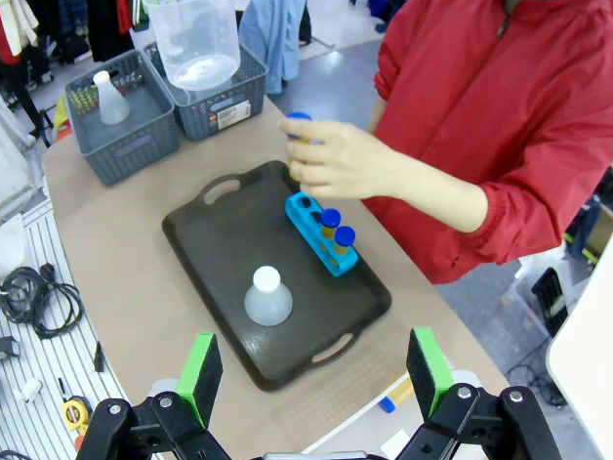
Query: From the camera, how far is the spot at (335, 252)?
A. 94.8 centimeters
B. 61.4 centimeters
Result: B
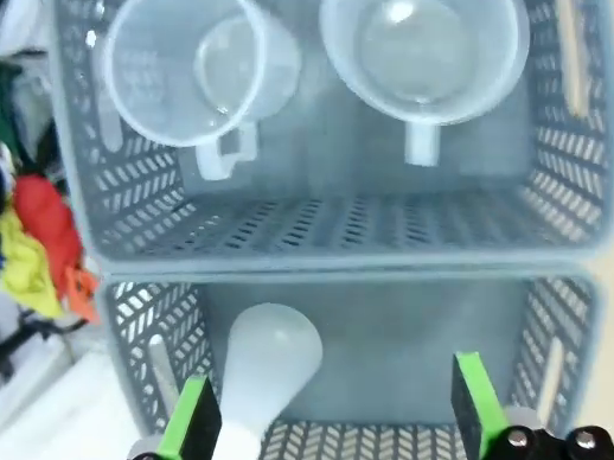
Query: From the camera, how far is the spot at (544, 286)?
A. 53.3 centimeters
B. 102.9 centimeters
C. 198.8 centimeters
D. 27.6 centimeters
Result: D
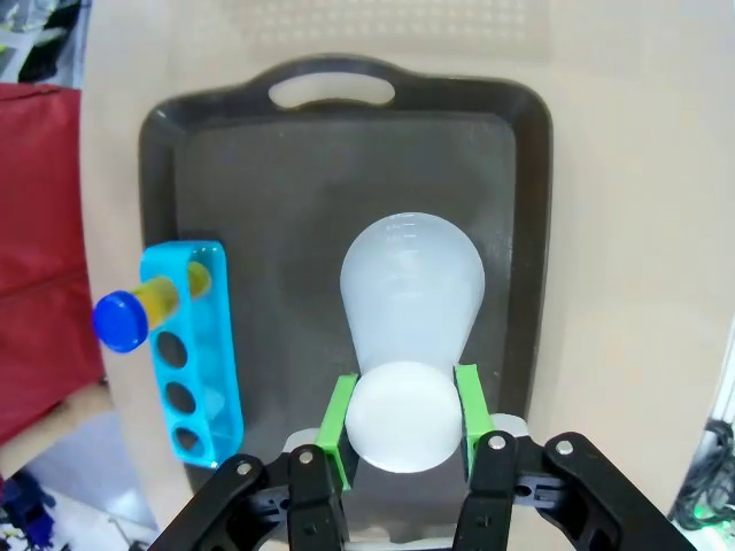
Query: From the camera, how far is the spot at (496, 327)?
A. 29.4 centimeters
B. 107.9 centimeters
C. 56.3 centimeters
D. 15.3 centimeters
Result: A
